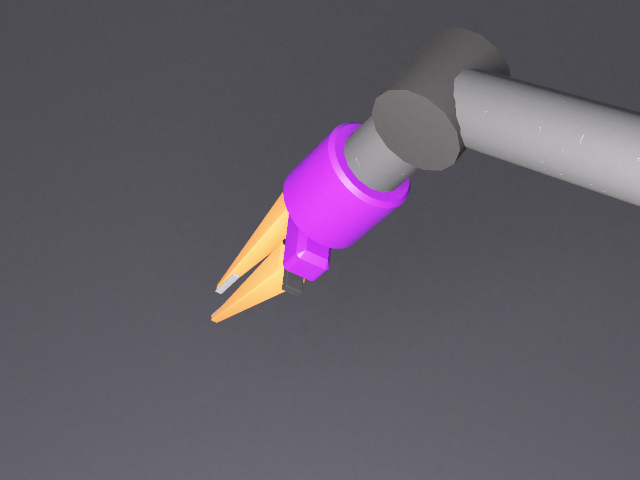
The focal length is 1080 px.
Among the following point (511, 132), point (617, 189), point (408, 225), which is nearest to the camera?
point (617, 189)

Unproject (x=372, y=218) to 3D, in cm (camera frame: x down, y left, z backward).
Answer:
(-1.4, -3.3, -67.6)

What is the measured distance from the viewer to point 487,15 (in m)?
1.437

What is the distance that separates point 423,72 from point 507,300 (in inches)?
22.36

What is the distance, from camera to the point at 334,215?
67.4 centimetres

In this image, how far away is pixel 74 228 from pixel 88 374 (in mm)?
203

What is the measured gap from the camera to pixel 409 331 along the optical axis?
3.643ft

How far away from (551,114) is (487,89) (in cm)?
4.5

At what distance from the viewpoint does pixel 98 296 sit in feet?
3.802

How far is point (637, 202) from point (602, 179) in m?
0.020

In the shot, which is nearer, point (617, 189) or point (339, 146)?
point (617, 189)

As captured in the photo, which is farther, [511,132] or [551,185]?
[551,185]

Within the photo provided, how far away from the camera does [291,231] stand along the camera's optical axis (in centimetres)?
71.3

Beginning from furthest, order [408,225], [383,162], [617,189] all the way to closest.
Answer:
[408,225] > [383,162] > [617,189]

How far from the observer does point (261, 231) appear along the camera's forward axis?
2.545 feet

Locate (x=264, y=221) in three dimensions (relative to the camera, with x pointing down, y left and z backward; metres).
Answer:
(-0.013, 0.040, -0.778)

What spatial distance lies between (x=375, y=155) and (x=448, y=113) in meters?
0.070

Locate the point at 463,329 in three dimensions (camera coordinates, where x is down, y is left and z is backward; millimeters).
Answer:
(92, -148, -1109)

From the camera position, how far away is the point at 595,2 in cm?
144.5

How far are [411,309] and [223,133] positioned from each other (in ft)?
1.142

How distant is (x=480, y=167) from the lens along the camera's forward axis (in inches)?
49.48

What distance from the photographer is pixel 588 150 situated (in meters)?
0.535
